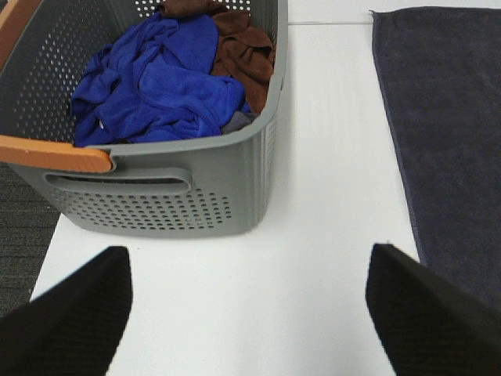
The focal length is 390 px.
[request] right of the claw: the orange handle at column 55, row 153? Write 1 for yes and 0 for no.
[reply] 0
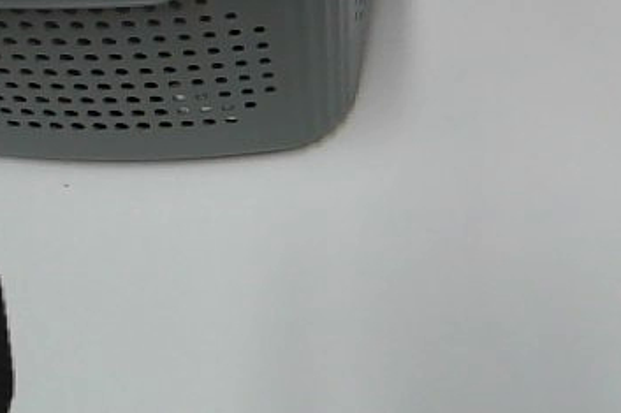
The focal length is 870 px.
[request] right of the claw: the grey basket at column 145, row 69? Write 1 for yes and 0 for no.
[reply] 0
